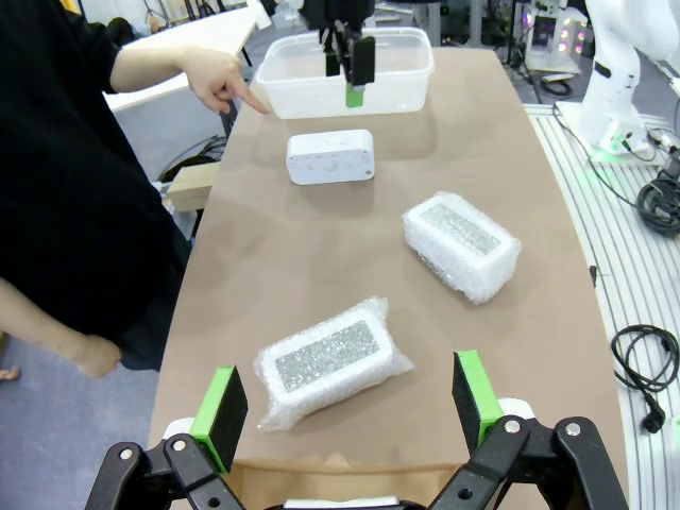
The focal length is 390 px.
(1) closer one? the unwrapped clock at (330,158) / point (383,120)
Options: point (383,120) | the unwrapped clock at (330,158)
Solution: the unwrapped clock at (330,158)
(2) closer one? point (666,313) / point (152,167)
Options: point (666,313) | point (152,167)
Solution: point (666,313)
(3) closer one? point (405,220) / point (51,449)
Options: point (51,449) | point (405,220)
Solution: point (405,220)
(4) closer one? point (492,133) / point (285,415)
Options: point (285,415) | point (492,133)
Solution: point (285,415)
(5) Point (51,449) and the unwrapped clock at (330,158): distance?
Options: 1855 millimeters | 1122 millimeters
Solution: 1855 millimeters
